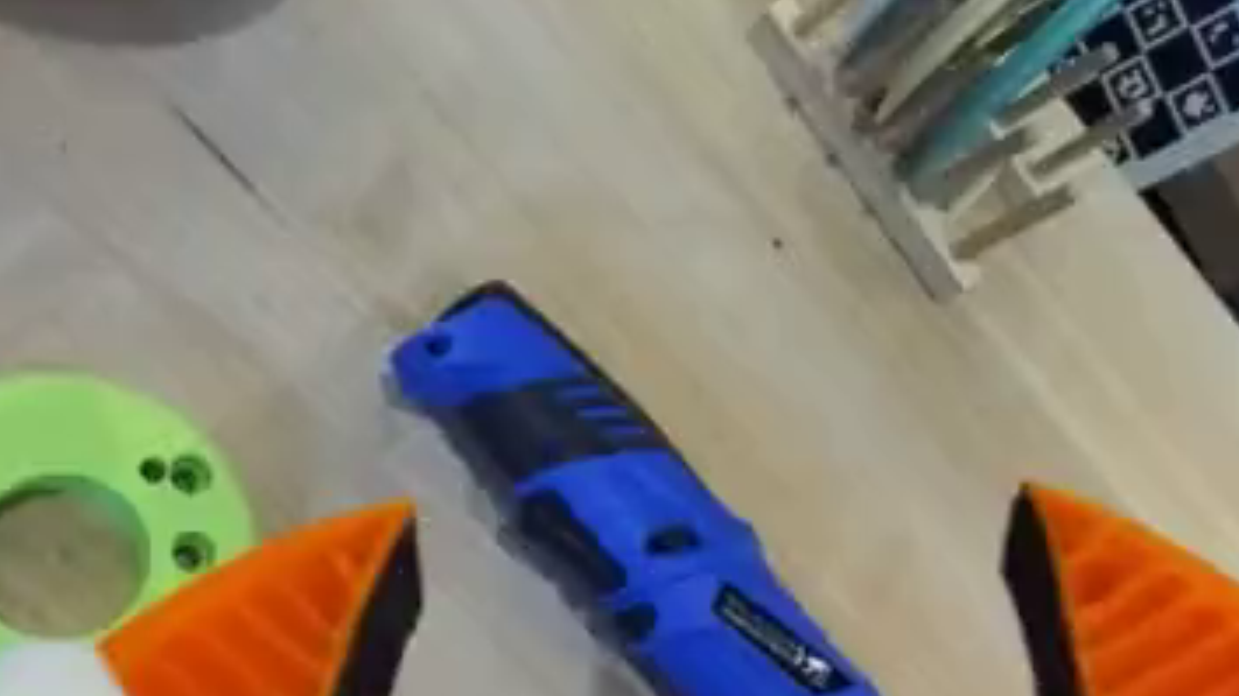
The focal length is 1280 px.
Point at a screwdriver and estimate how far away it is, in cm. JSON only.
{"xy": [656, 561], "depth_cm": 35.5}
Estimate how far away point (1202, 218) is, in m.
2.13
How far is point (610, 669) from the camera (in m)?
0.38
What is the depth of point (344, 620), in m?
0.15
